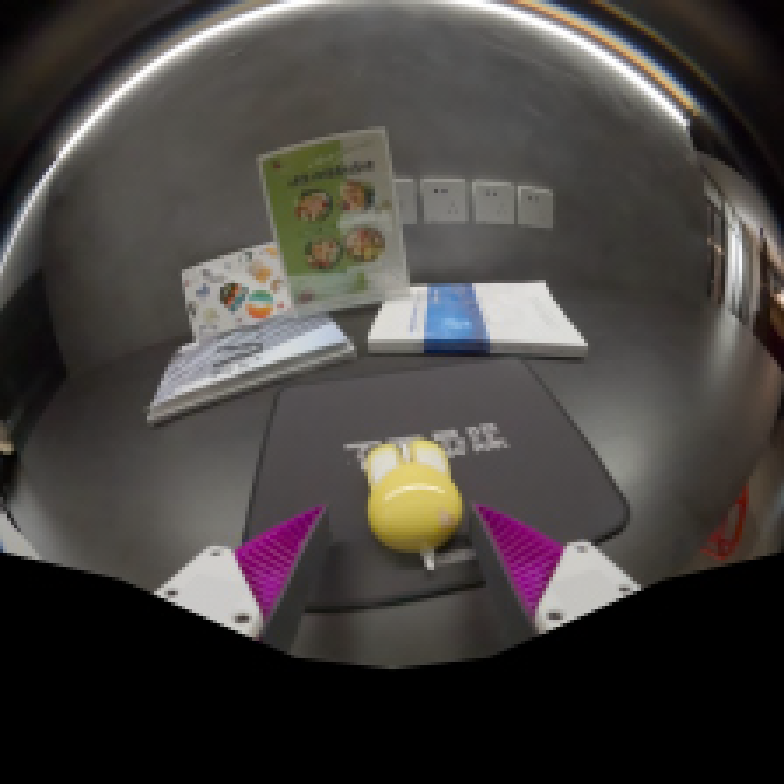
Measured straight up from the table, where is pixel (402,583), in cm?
0.0 cm
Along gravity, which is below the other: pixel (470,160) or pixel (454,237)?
Pixel (454,237)
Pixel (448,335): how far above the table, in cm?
2.5 cm
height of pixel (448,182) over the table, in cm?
23.1 cm
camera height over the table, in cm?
19.5 cm
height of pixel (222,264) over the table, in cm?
13.4 cm
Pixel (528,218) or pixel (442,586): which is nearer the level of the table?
Pixel (442,586)
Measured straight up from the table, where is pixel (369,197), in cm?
20.5 cm
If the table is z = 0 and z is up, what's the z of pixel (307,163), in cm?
28.2 cm
